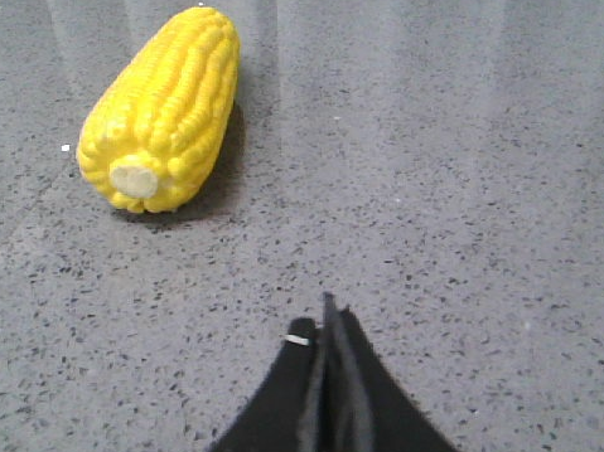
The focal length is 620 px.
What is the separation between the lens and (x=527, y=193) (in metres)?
0.259

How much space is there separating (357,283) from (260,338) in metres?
0.040

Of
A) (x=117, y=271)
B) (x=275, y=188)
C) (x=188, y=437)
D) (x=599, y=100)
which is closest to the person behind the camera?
(x=188, y=437)

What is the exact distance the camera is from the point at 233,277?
21.9 cm

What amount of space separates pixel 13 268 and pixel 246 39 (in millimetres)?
248

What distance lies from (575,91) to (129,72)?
24.0 cm

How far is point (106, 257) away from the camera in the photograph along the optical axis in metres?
0.229

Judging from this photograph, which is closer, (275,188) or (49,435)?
(49,435)

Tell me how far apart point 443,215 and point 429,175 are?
0.031 meters

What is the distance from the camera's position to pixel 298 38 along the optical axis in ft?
1.375

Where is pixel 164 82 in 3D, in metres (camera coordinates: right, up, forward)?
(-0.054, 0.057, 0.243)

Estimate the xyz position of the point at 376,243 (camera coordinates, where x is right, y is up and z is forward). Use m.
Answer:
(0.028, -0.007, 0.233)

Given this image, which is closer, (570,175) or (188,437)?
(188,437)

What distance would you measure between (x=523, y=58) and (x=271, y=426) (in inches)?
14.24

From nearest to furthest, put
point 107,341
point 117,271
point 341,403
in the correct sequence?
point 341,403
point 107,341
point 117,271

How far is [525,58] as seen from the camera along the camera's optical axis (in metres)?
0.384

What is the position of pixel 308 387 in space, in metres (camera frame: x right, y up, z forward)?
(0.001, -0.022, 0.088)

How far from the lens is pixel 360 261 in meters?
0.225

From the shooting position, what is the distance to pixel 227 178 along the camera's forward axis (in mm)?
273

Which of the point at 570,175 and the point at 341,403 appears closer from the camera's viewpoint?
the point at 341,403

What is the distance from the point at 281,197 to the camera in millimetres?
260

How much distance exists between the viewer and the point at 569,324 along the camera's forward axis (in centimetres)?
19.9

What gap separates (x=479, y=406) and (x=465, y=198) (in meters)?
0.105
